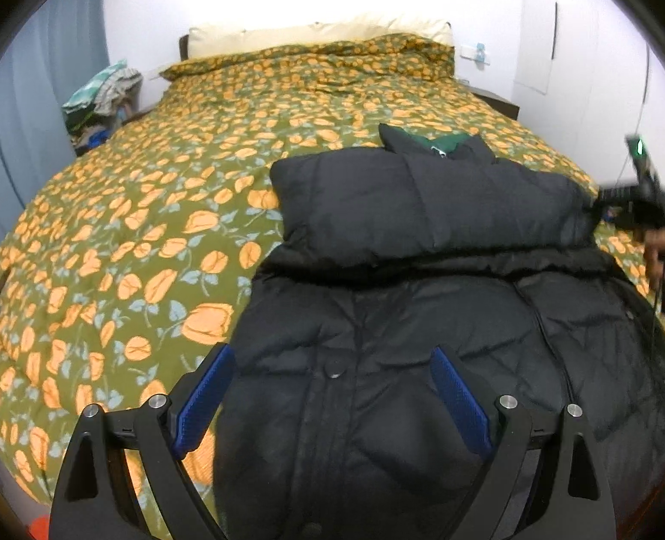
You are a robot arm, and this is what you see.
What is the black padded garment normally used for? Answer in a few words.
Keeping warm in cold weather

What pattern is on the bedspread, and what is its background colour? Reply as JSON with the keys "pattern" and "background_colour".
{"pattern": "floral", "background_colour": "green"}

What's the camera's distance to the floral bed seen at (141, 247)?
268 millimetres

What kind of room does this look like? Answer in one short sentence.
It looks like a bedroom.

What's the depth to pixel (456, 78)?
1270 millimetres

